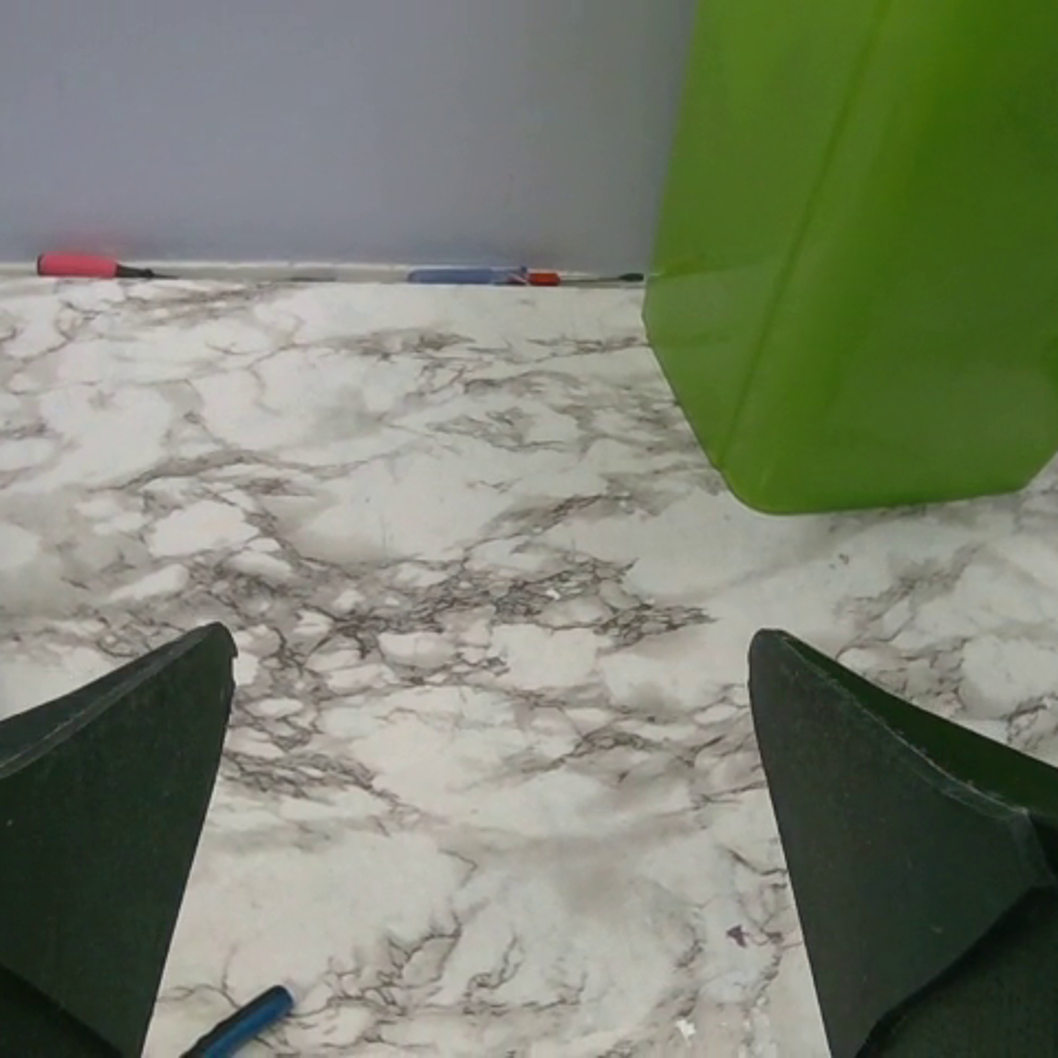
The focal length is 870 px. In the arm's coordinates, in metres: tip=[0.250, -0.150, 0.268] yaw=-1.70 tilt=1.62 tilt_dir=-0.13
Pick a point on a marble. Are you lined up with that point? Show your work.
Marble: pixel (490, 832)
Going straight down, the gripper lands at: (430, 1029)
Error right in the picture ≈ 0.022 m
Error up in the picture ≈ 0.081 m
Picture right, in the arm's axes = (cos(yaw), sin(yaw)) = (cos(-1.70), sin(-1.70)) = (-0.129, -0.992)
Picture up, in the arm's axes = (-sin(yaw), cos(yaw)) = (0.992, -0.129)
Move = error right × picture right + error up × picture up = 0.022 × (-0.129, -0.992) + 0.081 × (0.992, -0.129) = (0.078, -0.032) m
New position = tip + move = (0.250, -0.150) + (0.078, -0.032) = (0.328, -0.182) m
Distance to move = √(0.078² + (-0.032)²) = 0.084 m
Lined up (within 0.02 m)? 0.084 ≥ 0.02, so no
